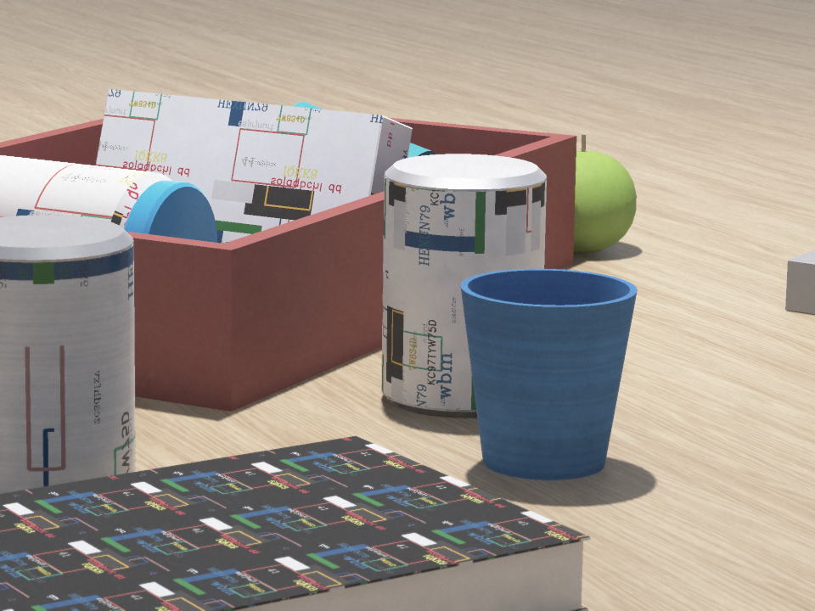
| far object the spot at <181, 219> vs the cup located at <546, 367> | The spot at <181, 219> |
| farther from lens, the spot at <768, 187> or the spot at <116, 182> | The spot at <768, 187> |
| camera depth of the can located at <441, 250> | 1.2 m |
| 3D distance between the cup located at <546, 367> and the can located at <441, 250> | 0.1 m |
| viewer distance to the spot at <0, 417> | 1.0 m |
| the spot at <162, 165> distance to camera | 1.5 m |
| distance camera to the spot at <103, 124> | 1.5 m |
